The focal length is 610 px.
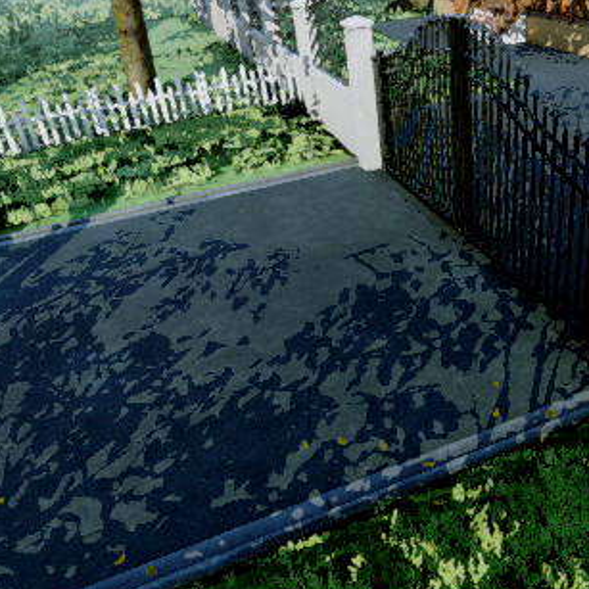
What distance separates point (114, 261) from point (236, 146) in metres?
4.45

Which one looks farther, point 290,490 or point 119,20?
point 119,20

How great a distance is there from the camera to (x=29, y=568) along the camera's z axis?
506cm

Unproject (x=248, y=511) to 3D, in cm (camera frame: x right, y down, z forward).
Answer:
(-31, 167, 508)

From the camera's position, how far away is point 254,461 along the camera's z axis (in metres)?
5.48

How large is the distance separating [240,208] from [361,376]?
4743 millimetres

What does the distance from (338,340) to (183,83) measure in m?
12.6

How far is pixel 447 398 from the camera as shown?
18.5 feet

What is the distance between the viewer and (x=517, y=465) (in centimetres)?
494

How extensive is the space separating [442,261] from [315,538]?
162 inches

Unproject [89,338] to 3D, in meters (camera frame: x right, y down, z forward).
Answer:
(-2.25, 0.46, 7.50)

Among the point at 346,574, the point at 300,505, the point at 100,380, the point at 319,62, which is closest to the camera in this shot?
the point at 346,574

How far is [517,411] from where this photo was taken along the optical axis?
5371 millimetres

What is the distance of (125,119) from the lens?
13.7m

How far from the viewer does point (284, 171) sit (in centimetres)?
1130

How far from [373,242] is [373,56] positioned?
10.9 ft

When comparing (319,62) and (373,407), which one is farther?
(319,62)

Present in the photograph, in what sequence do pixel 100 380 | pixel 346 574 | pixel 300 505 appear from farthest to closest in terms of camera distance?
pixel 100 380 > pixel 300 505 > pixel 346 574

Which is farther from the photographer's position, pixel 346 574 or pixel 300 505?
pixel 300 505

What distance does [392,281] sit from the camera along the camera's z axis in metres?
7.46

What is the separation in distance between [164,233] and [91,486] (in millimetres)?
4780

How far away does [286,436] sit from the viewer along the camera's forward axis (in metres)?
5.64

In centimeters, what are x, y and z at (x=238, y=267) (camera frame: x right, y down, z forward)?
(-67, -39, 836)
